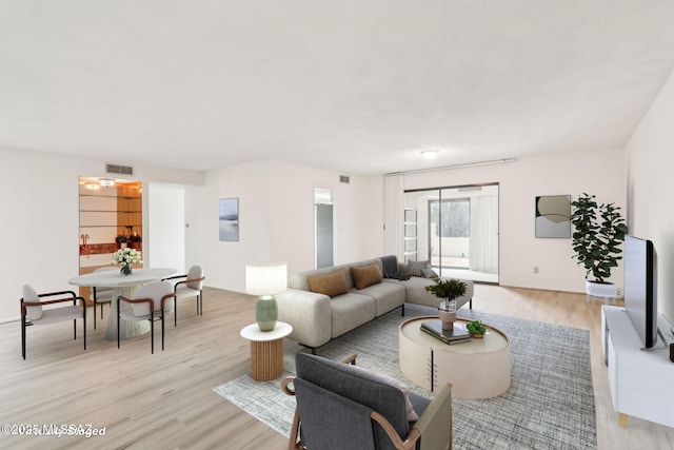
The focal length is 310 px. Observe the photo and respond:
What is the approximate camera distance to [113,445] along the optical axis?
77.5 inches

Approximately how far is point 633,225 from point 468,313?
267 centimetres

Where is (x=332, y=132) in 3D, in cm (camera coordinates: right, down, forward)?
(-7, -127, 429)

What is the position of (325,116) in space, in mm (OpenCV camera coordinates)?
(-129, -1268, 3650)

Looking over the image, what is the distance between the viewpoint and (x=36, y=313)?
10.6 feet

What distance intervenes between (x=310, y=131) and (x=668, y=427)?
14.0 ft

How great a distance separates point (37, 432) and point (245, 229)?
4305 millimetres

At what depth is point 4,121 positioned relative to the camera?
3.57m

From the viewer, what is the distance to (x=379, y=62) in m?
2.42

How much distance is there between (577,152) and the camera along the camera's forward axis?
5641 mm

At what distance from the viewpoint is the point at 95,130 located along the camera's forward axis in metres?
3.96

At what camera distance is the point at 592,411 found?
228cm

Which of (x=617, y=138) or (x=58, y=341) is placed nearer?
(x=58, y=341)

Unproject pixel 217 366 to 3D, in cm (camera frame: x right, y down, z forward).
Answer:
(-117, 138, 305)

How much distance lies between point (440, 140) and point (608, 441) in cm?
385

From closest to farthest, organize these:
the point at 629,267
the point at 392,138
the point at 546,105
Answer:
1. the point at 629,267
2. the point at 546,105
3. the point at 392,138

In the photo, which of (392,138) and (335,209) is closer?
(392,138)

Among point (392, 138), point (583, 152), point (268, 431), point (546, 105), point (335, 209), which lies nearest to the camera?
point (268, 431)

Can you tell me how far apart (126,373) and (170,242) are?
5.98 metres

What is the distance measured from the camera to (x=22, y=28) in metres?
1.93

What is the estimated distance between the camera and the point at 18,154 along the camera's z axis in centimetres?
480

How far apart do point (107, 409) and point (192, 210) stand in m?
5.62

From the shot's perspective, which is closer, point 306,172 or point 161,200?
point 306,172
